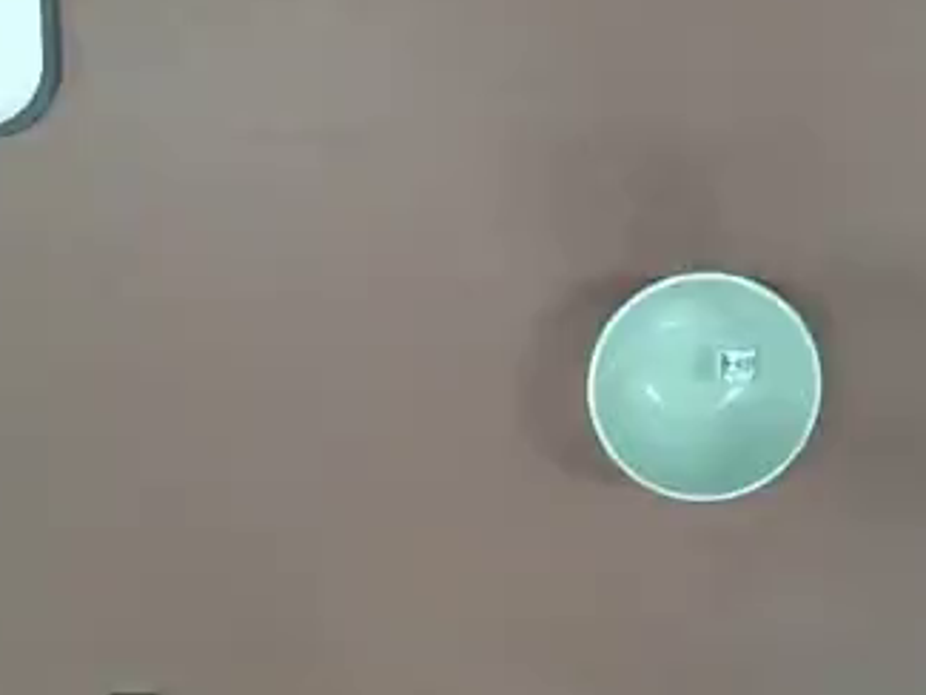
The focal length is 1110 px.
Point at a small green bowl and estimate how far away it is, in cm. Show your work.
Pixel: (708, 388)
Opposite edges: (589, 403), (820, 370)
Span in the image = sqrt((820 - 589)^2 + (403 - 370)^2) = 233 px
Real span: about 12.4 cm
Distance = focal length * real span / span in the image = 1110 * 12.4 / 233 = 59.1 cm
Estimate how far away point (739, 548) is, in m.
0.64
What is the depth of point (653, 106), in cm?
60.2
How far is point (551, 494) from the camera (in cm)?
63.9
